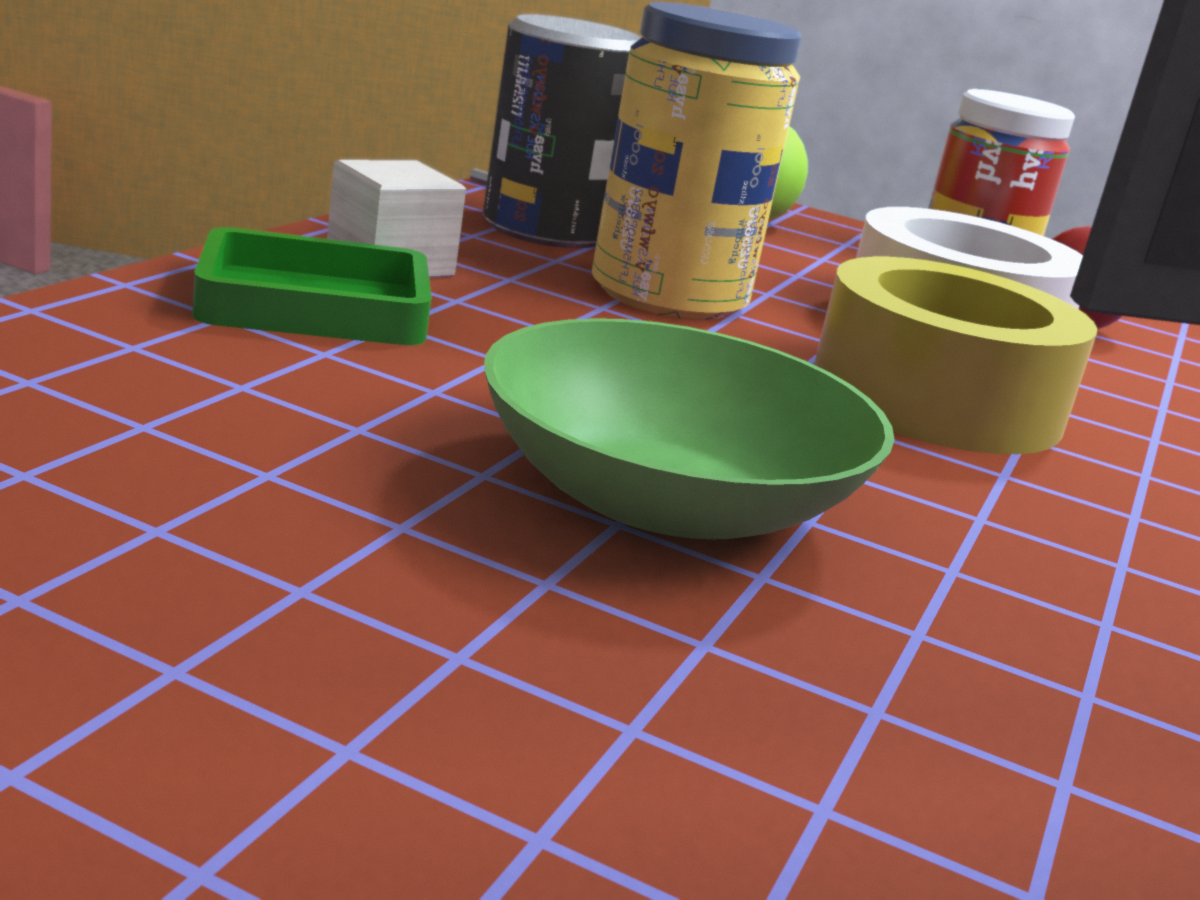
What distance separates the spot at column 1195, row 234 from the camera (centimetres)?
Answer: 28.0 cm or so.
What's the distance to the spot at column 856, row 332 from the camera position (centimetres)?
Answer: 57.1 cm from the camera.
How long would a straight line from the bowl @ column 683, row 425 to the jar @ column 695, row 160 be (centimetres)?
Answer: I get 16.5 cm.
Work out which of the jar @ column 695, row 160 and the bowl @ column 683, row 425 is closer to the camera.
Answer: The bowl.
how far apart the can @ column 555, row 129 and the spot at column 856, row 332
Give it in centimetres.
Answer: The distance is about 22.1 cm.
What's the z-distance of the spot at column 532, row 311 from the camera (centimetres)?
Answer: Depth: 63.0 cm.
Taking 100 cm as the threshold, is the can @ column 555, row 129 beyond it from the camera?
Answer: no
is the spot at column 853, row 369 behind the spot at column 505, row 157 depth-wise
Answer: no
